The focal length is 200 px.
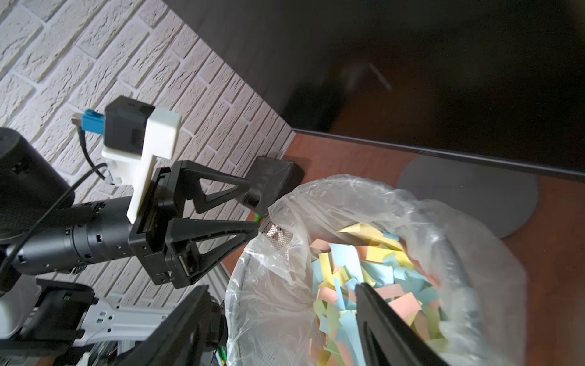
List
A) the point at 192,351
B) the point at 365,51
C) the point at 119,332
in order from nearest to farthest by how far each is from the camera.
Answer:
the point at 192,351 → the point at 365,51 → the point at 119,332

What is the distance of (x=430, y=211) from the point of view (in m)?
0.157

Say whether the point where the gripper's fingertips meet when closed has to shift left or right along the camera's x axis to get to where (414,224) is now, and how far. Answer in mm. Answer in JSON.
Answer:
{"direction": "right", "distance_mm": 105}

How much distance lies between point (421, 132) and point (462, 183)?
0.194 meters

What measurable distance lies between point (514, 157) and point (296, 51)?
0.262 m

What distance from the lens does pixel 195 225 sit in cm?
17.5

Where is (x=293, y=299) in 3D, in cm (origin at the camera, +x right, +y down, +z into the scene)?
(1.6, 16.3, 29.9)

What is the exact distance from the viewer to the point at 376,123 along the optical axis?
29.8cm

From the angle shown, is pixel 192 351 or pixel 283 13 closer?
pixel 192 351

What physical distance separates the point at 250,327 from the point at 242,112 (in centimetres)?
67.4

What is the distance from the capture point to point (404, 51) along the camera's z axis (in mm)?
183

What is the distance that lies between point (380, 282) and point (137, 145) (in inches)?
12.21

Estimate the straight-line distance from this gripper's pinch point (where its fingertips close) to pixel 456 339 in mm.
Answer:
112

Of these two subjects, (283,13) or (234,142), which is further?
(234,142)

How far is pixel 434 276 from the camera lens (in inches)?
6.24

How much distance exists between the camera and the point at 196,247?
7.49 inches

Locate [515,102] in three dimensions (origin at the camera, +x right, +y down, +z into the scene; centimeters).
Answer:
(18.9, -5.8, 16.6)

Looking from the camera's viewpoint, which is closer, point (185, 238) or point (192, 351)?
point (192, 351)

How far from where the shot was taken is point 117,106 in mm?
154

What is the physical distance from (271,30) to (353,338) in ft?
1.182

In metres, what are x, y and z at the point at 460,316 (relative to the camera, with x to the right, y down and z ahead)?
(0.108, 0.077, 0.125)

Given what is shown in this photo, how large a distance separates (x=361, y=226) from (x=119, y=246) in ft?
0.903

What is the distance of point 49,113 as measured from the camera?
48.4cm

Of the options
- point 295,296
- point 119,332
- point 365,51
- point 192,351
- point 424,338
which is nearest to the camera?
point 192,351

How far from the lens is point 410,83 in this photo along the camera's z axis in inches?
8.17

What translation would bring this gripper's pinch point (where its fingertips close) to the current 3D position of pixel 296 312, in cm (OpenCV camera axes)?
(1.9, 12.9, 20.2)

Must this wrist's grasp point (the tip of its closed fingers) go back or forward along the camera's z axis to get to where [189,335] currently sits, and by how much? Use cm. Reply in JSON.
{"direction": "back", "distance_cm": 2.5}
